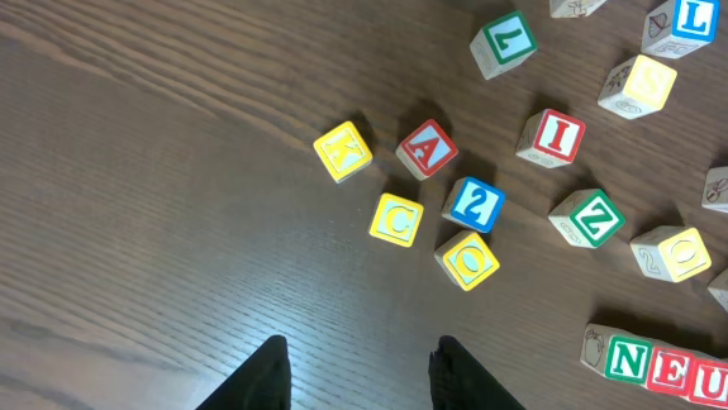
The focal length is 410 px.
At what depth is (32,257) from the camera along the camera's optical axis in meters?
0.295

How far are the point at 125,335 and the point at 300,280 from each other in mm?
135

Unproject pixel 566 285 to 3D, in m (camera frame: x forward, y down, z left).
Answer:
(0.308, 0.060, -0.151)

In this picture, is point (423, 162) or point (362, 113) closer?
point (423, 162)

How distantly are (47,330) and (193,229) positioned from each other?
0.430 ft

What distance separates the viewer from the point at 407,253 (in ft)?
0.997

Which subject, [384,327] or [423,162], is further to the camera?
[384,327]

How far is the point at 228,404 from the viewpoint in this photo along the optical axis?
0.063m

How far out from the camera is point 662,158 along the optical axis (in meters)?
0.313

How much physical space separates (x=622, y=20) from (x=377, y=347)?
12.09 inches

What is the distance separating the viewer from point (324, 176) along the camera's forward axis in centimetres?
30.3

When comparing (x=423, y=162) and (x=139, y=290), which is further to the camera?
(x=139, y=290)

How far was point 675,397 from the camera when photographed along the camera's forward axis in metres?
0.308

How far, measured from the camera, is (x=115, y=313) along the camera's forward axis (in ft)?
0.970

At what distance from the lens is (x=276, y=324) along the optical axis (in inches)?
11.78

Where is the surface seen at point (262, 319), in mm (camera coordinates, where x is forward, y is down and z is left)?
(299, 84, 75)

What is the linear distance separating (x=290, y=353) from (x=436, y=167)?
0.170 metres

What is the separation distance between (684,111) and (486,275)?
203 millimetres

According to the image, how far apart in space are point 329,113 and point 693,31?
0.842 feet

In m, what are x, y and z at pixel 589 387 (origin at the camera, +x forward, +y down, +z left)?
(0.306, 0.138, -0.169)

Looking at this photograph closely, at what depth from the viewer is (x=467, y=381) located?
71 millimetres
